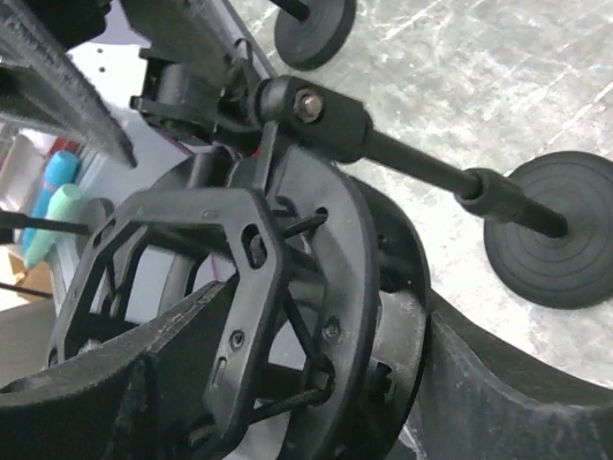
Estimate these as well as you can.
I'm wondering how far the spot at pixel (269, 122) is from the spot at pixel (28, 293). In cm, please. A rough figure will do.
275 centimetres
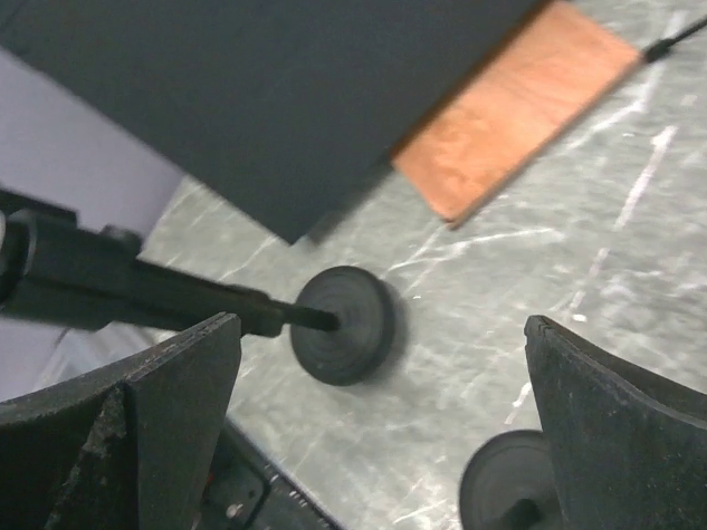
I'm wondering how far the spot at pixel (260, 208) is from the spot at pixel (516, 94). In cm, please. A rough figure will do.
26 centimetres
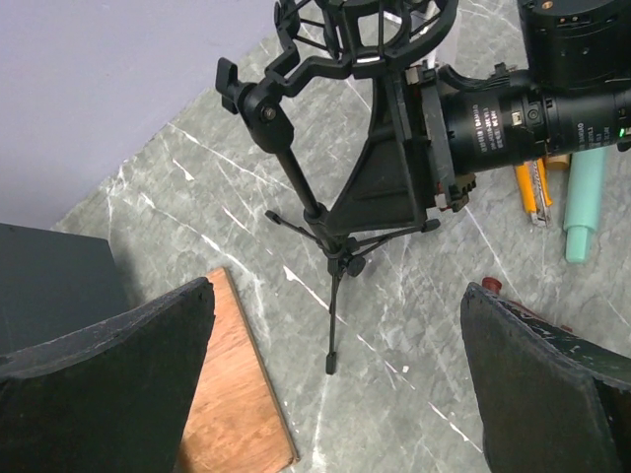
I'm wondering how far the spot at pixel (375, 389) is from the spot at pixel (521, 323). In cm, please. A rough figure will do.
35 centimetres
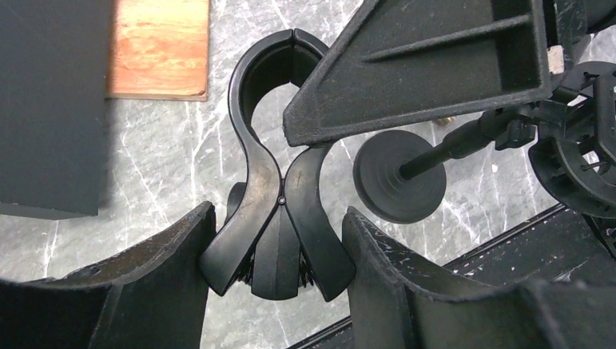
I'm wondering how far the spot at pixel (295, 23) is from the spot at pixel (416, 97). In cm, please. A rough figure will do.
37 centimetres
